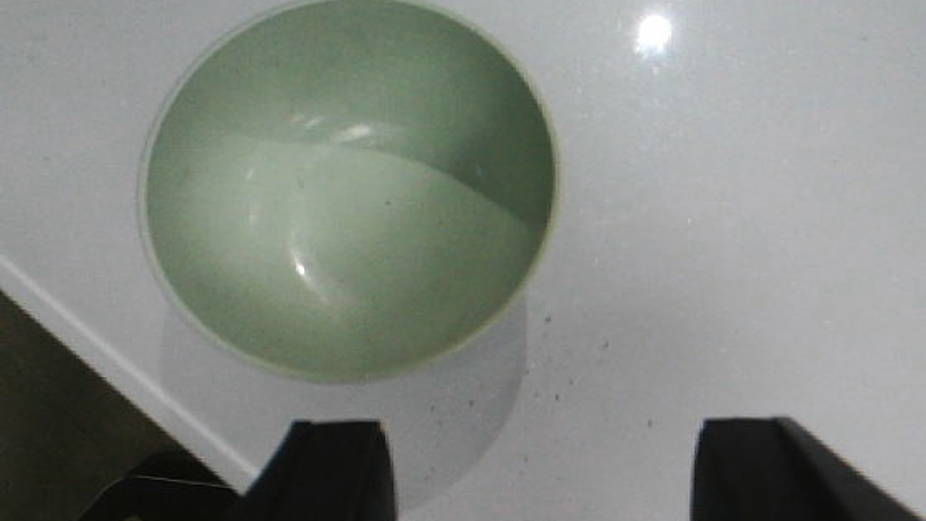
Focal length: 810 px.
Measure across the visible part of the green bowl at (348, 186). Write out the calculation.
True size ≈ 12.8 cm
Edges: (206, 329), (492, 44)
Size in pixels = √((492 - 206)² + (329 - 44)²) = 404 px
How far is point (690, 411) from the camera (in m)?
0.30
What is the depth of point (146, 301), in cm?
31.4
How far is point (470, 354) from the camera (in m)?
0.31
